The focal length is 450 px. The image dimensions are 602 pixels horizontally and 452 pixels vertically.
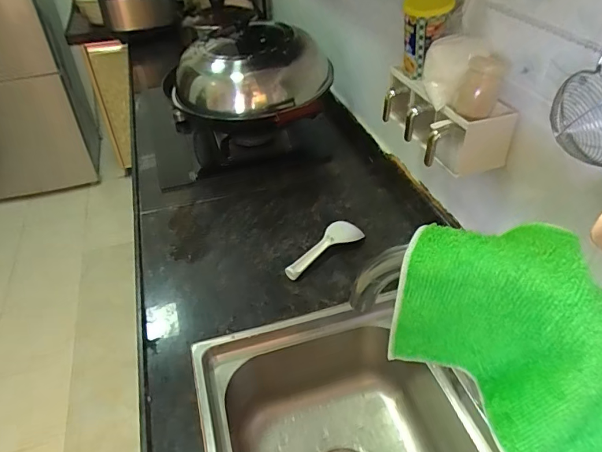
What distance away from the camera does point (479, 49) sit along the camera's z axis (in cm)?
59.1

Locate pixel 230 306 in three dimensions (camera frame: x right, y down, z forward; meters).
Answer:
(-0.118, 0.134, 0.746)

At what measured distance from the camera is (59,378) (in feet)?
5.185

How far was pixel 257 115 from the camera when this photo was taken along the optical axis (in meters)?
0.915

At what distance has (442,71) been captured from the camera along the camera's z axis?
0.630m

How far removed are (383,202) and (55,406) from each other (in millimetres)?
1376

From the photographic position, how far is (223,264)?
0.810 m

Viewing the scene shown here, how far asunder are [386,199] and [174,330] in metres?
0.494

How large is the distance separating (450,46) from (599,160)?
241mm

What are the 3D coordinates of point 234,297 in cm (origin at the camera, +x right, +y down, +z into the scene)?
(-11.2, 12.2, 75.8)

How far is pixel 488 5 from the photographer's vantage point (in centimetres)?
62.2

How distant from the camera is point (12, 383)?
1.584m

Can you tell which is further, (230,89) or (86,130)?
(86,130)

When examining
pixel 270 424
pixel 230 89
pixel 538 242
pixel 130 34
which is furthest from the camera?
pixel 130 34

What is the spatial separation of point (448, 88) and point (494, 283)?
41.5 centimetres

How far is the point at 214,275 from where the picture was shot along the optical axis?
795mm

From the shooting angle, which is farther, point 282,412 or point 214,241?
point 214,241

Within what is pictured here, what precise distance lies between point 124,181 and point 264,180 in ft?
4.658

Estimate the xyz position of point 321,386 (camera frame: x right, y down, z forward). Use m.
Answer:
(0.037, 0.289, 0.805)

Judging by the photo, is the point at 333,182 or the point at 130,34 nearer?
the point at 333,182

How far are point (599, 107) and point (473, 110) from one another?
0.170 m

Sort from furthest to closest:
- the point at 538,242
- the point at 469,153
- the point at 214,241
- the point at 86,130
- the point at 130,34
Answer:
the point at 86,130 → the point at 130,34 → the point at 214,241 → the point at 469,153 → the point at 538,242

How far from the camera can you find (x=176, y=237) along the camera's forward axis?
89.8 centimetres
